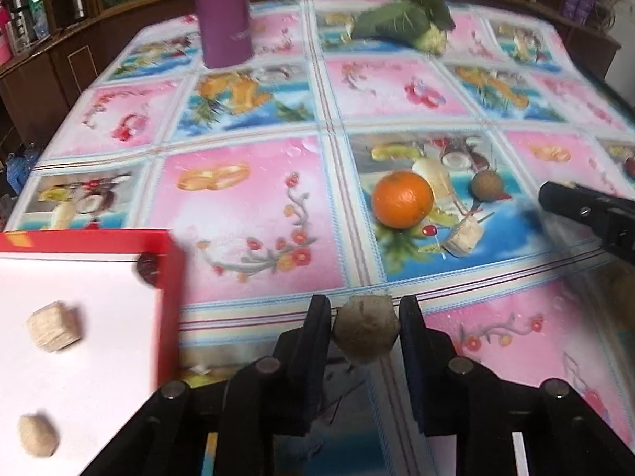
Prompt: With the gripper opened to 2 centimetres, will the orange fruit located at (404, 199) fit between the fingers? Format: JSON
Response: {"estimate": false}

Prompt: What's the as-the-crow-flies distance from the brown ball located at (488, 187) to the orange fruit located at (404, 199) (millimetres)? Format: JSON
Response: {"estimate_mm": 68}

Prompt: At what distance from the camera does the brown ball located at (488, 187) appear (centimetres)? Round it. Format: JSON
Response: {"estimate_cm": 20}

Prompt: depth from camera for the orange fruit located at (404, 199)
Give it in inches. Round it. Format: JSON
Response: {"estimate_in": 7}

